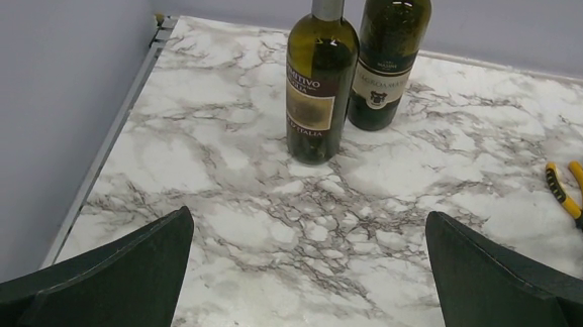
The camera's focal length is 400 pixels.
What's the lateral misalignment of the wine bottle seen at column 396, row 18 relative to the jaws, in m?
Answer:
0.081 to the right
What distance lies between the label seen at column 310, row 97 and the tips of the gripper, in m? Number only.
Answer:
0.285
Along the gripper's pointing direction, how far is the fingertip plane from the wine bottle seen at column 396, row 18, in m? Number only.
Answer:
0.309
